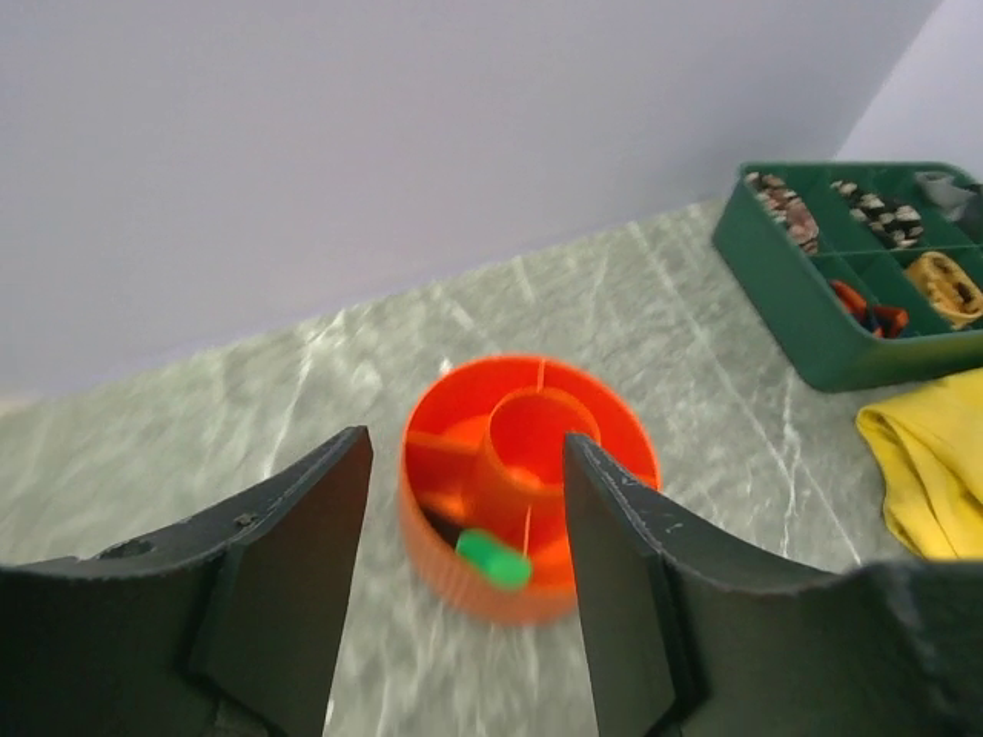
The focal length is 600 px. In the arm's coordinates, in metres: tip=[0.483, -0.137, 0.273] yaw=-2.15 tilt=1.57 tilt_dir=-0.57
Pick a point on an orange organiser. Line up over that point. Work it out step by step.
Orange organiser: pixel (486, 430)
Where the gripper would land: (413, 683)
Error right in the image ≈ 0.022 m
Error up in the image ≈ 0.097 m
Image right, in the arm's axes = (cos(yaw), sin(yaw)) = (cos(-2.15), sin(-2.15)) = (-0.547, -0.837)
Image up, in the arm's axes = (-sin(yaw), cos(yaw)) = (0.837, -0.547)
Move = error right × image right + error up × image up = 0.022 × (-0.547, -0.837) + 0.097 × (0.837, -0.547) = (0.069, -0.071) m
Goal = tip + move = (0.483, -0.137) + (0.069, -0.071) = (0.552, -0.208) m
Distance to move = √(0.069² + (-0.071)²) = 0.099 m
Lined up to begin with (within 0.02 m)? 0.099 ≥ 0.02, so no
